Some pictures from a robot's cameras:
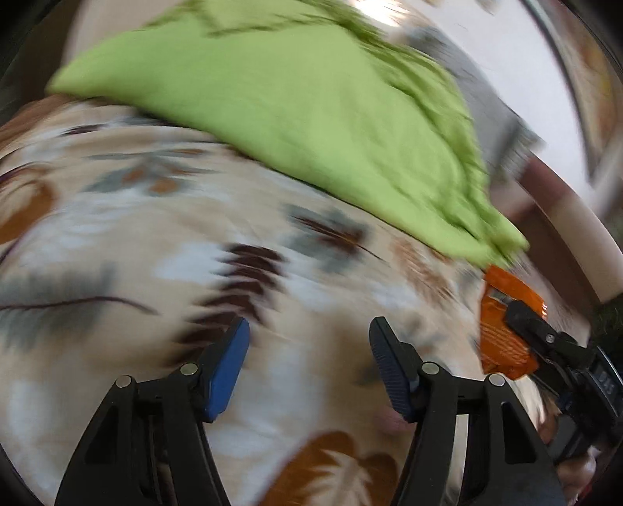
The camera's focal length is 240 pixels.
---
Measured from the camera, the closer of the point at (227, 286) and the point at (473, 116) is the point at (227, 286).
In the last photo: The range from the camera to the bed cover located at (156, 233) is 6.2 inches.
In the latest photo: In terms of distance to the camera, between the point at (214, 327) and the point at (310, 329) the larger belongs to the point at (310, 329).
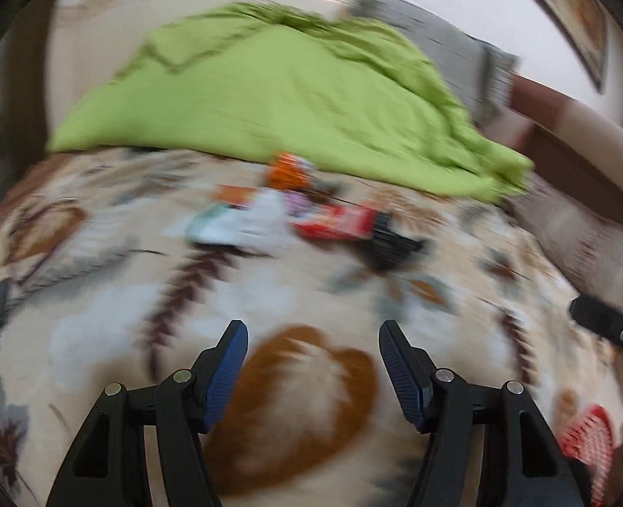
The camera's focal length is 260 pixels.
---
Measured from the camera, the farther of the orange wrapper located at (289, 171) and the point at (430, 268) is the orange wrapper located at (289, 171).
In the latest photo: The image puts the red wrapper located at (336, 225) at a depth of 11.0 inches.
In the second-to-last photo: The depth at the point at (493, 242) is 22.2 inches.
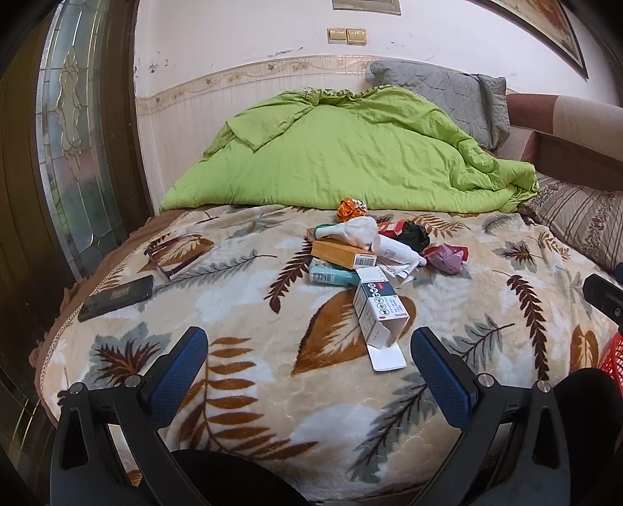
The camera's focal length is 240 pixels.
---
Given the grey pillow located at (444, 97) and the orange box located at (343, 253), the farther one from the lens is the grey pillow.
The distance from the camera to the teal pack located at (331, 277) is 12.7 inches.
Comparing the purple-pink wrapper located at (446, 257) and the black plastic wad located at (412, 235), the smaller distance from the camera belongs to the purple-pink wrapper.
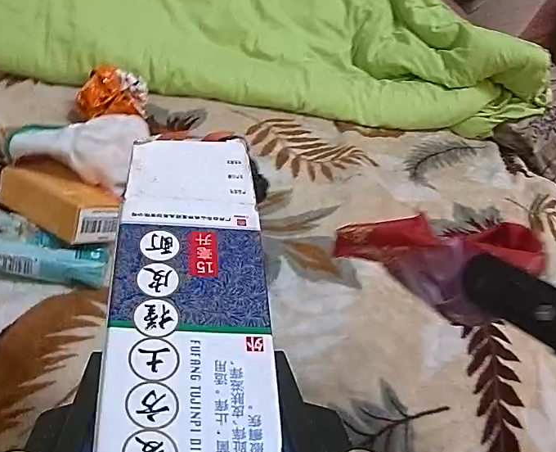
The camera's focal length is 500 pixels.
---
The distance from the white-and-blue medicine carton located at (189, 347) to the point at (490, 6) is 45.3 inches.
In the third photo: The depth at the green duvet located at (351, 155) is 26.3 inches.
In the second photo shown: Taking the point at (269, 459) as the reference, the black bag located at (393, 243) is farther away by 6.0 inches.
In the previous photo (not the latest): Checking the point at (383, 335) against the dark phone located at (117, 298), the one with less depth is the point at (383, 335).
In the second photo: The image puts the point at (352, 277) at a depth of 10.7 inches.
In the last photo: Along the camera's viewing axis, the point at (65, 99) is 19.8 inches out.
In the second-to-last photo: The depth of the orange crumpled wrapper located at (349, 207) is 20.9 inches.
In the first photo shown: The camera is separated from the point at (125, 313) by 4.5 inches.
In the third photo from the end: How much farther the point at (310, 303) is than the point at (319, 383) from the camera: 2.4 inches.
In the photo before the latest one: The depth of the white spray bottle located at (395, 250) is 13.2 inches.
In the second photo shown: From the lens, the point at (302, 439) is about 5.4 inches away.
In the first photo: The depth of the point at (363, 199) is 15.6 inches.
